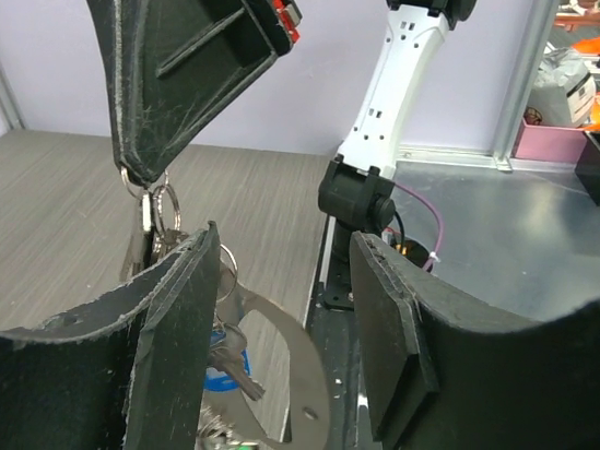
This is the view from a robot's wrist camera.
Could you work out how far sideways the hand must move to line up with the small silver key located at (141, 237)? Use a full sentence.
With respect to the gripper tips, the lateral displacement of the small silver key located at (141, 237) is 0.046 metres left.
